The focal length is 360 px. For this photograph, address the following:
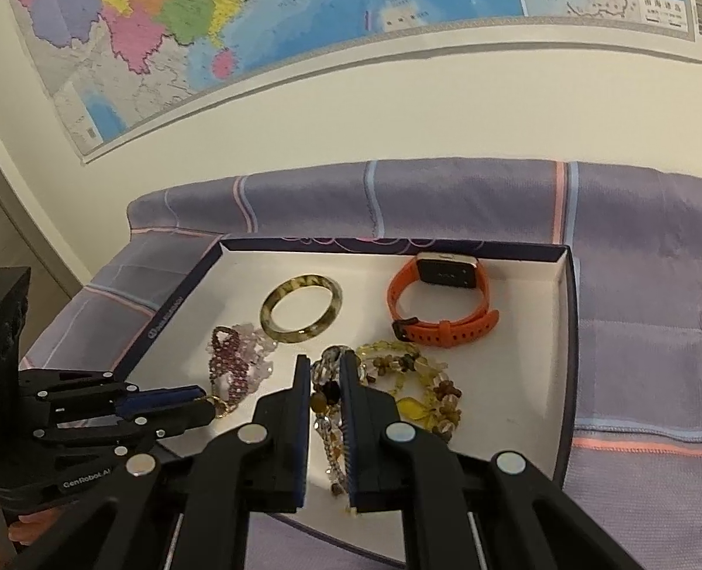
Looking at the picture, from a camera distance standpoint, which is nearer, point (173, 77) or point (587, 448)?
point (587, 448)

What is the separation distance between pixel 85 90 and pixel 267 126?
0.385 meters

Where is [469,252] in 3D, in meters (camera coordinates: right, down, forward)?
(0.078, -0.021, 0.226)

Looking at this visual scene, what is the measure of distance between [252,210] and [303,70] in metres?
0.181

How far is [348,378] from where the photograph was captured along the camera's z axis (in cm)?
10.2

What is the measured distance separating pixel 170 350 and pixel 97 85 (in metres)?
0.446

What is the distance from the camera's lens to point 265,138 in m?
0.353

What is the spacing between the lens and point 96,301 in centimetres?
38.1

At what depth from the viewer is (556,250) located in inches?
7.76

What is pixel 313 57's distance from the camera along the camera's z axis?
261mm

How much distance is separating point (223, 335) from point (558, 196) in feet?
0.893

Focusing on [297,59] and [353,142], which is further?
[353,142]

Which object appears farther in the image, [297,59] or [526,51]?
[297,59]

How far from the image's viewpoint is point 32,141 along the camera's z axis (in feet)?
2.087

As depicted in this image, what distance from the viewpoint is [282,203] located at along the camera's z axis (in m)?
0.375

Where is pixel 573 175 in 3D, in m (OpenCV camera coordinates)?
(0.170, -0.081, 0.224)

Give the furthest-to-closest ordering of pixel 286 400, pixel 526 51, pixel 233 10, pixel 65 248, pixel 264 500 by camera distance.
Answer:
pixel 65 248 → pixel 233 10 → pixel 526 51 → pixel 286 400 → pixel 264 500

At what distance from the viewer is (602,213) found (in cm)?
22.3

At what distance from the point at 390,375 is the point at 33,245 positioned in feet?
4.867

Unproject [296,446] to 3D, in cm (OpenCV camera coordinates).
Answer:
(-1.2, 3.6, 7.3)

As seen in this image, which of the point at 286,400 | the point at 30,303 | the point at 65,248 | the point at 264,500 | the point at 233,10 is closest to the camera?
the point at 264,500

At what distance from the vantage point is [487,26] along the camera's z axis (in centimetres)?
18.9

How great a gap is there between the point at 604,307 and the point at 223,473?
8.84 inches
